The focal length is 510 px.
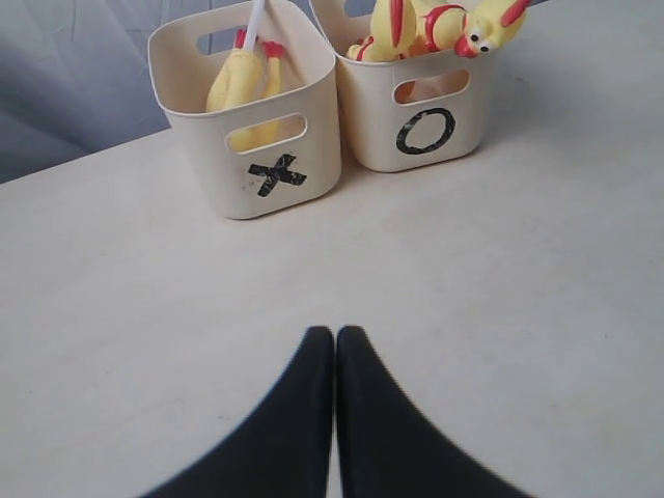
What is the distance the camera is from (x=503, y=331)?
16.80 inches

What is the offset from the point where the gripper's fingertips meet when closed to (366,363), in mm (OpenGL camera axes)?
(5, 6, 23)

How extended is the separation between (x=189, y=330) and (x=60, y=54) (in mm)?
535

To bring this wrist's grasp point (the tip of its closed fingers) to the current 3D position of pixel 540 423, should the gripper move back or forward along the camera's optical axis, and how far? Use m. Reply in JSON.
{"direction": "forward", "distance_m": 0.250}

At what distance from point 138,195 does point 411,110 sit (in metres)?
0.340

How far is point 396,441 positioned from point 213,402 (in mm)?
374

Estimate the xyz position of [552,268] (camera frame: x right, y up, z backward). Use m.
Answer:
(0.202, -0.039, -0.468)

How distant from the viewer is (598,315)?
427mm

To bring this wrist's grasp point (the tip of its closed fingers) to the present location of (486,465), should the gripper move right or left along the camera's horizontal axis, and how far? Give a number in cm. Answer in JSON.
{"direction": "right", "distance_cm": 10.5}

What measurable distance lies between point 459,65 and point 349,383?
0.460 metres

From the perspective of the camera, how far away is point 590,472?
343mm

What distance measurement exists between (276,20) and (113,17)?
10.60 inches

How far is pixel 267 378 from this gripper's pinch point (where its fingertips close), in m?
0.322

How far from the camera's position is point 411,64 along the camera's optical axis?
48.0cm

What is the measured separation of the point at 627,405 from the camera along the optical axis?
0.372 metres

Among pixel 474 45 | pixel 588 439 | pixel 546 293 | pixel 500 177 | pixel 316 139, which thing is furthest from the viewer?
pixel 500 177

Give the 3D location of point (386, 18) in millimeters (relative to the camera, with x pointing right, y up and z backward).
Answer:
(42, 157, -389)

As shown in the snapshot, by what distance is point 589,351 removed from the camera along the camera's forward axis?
40.5cm

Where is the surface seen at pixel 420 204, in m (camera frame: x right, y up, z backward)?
(0.097, 0.022, -0.549)

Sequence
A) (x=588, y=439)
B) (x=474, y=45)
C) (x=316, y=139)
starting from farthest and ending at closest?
(x=316, y=139) → (x=474, y=45) → (x=588, y=439)

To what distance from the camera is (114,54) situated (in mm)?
782

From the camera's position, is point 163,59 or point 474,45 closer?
point 474,45

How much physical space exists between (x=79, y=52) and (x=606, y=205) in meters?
0.737

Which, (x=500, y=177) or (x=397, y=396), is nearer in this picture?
(x=397, y=396)

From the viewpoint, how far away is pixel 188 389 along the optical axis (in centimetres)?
42.4

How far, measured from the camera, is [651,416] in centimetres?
36.4

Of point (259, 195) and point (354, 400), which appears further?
point (259, 195)
